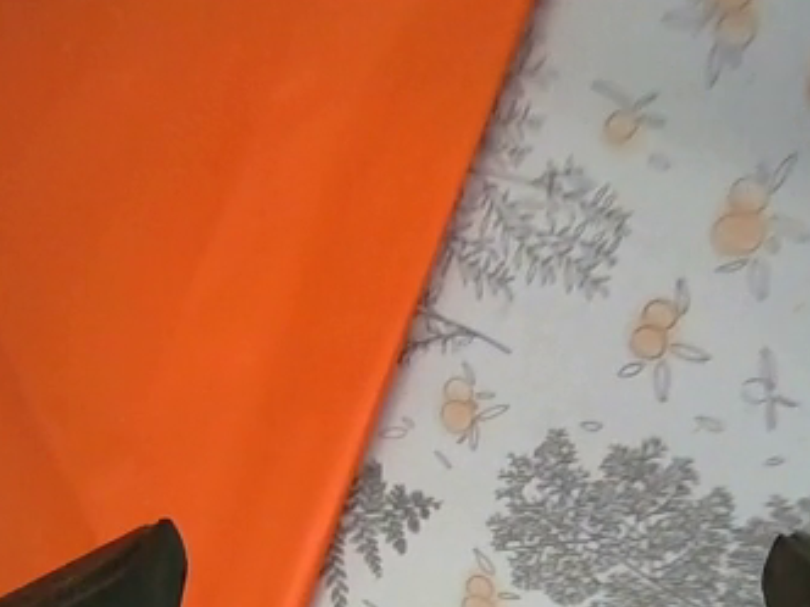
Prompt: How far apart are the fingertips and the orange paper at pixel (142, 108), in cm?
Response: 23.2

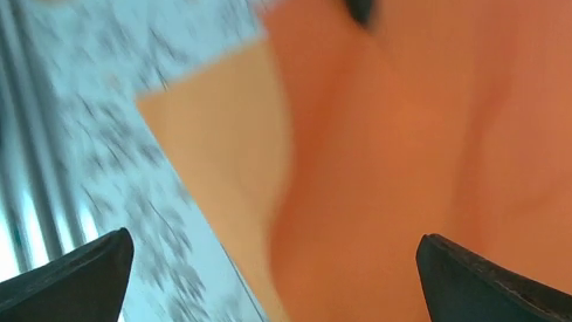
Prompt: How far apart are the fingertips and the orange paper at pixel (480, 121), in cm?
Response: 23.3

